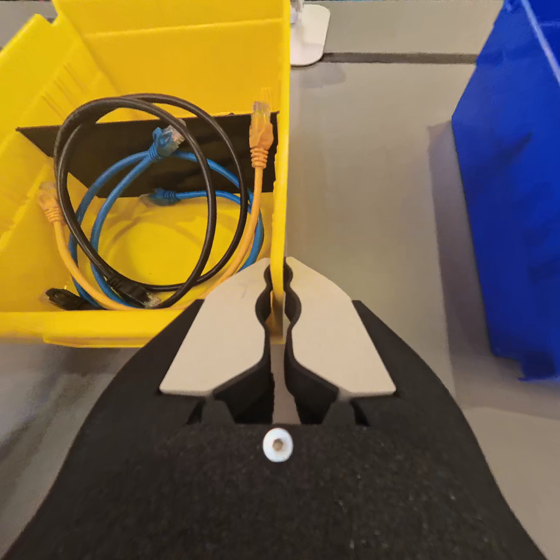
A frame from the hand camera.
Q: I want the depth gap: how far behind the blue bin located at 521,209 is the yellow bin located at 180,54? A rough figure will do. Spell it out.
A: Three inches
Q: How much farther from the camera is the spot at pixel 304,89 than the black divider located at 118,138? A rough figure will do. Spell it out.
A: Five inches
Q: The black divider located at 118,138 is how far from the blue bin located at 521,209? A rough figure will do. Spell it out.
A: Eleven inches
Q: So how far away from us is the spot at pixel 241,476 in this picture? A rough figure will do. Spell it out.
A: Two inches
Q: Tell me how far it is between the spot at pixel 241,476 and the yellow bin located at 180,54. A rough figure will do. Spell it out.
A: Thirteen inches
Q: Relative to the camera, is the spot at pixel 64,129 nearer than the spot at pixel 109,221? Write 1 for yes and 0 for no.
A: 1
